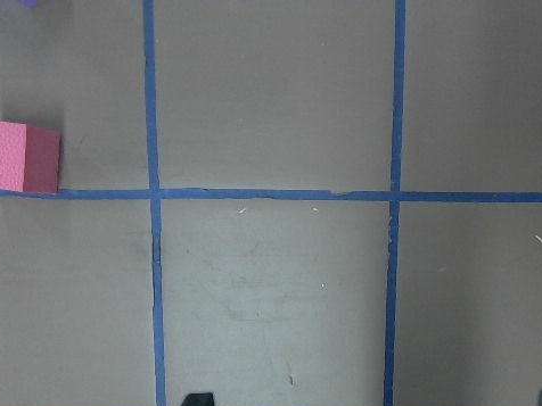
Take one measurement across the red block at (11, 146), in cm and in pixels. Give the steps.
True span ~ 5.9 cm
Edges: (7, 190), (14, 123)
Apparent span = sqrt((14 - 7)**2 + (190 - 123)**2) = 67 px
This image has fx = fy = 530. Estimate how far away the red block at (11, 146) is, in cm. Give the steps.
Distance from the camera = focal length * true span / apparent span = 530 * 5.9 / 67 = 46.7 cm
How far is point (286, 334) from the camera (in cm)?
55.4
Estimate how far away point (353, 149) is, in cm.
52.6
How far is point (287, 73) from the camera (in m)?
0.514
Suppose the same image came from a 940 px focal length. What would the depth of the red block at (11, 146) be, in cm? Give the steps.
Distance from the camera = focal length * true span / apparent span = 940 * 5.9 / 67 = 82.8 cm
